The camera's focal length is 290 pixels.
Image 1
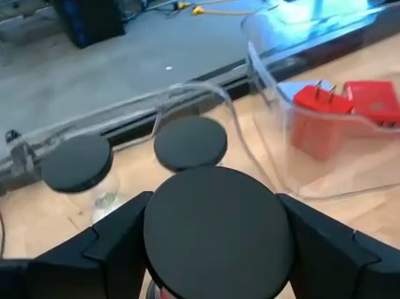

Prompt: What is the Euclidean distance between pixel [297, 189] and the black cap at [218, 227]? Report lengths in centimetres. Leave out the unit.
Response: 20.0

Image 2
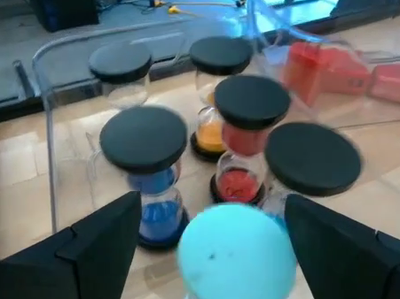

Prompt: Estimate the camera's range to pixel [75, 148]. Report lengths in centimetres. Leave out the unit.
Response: 28.5

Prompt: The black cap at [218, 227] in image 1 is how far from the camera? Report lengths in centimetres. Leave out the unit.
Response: 8.5

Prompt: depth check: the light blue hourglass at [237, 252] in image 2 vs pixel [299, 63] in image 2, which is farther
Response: pixel [299, 63] in image 2

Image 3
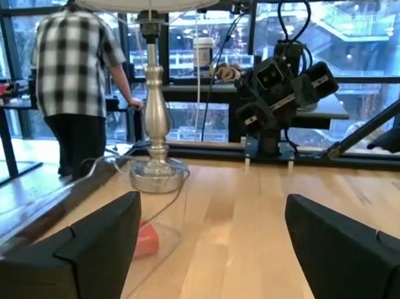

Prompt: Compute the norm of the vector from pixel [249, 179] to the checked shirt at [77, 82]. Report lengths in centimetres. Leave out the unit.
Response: 139.1

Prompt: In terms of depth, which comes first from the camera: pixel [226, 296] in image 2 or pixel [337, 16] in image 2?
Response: pixel [226, 296] in image 2

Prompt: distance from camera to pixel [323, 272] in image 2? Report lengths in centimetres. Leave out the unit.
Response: 8.3

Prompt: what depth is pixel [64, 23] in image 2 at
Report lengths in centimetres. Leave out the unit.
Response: 235.1

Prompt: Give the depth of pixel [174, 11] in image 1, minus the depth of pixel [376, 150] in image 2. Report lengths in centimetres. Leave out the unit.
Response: 243.4

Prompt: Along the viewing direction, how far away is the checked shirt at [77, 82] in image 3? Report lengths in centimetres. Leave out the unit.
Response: 166.4

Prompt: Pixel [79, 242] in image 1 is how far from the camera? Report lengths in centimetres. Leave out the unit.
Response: 6.4

